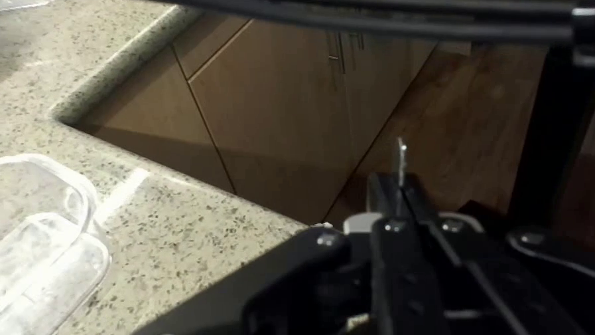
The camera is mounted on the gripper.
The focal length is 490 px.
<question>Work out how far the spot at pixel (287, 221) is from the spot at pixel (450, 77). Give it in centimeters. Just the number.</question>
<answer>146.4</answer>
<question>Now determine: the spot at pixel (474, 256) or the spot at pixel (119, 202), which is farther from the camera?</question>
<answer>spot at pixel (119, 202)</answer>
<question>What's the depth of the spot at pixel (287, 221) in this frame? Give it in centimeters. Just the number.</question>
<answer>36.6</answer>
